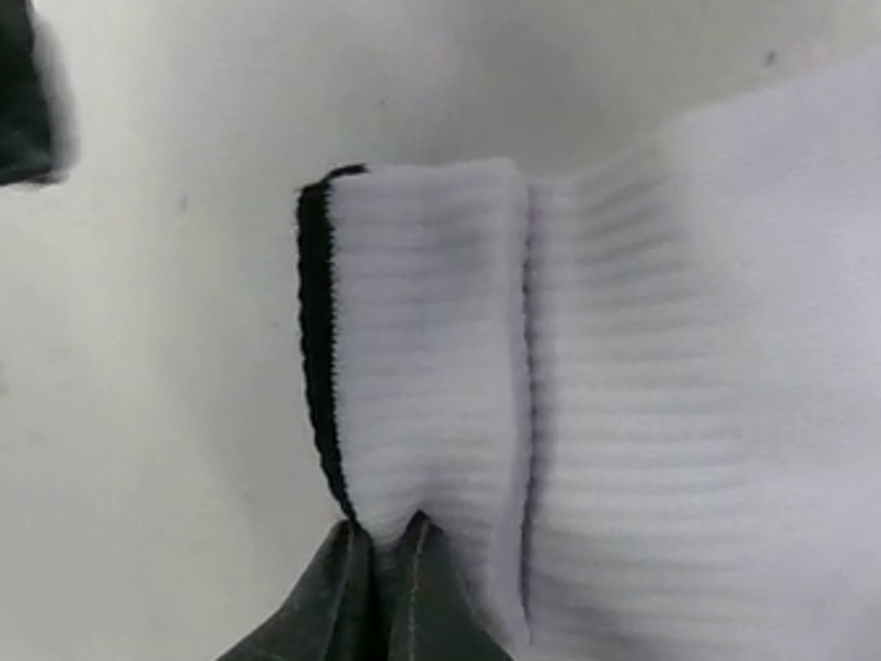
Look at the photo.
Please say distance from gripper finger tip until the white sock at (829, 405).
1. 0.299m
2. 0.137m
3. 0.063m
3
